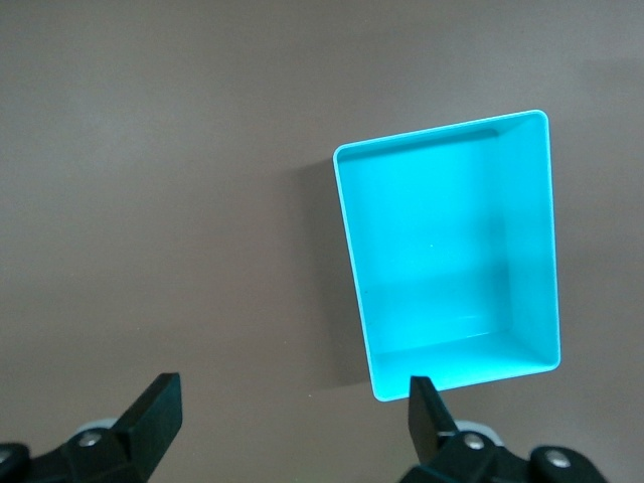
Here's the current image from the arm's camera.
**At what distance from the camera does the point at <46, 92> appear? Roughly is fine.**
495 mm

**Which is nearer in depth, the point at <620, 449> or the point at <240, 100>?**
the point at <240, 100>

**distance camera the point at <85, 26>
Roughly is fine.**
481 mm

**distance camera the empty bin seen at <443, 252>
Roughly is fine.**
554 mm

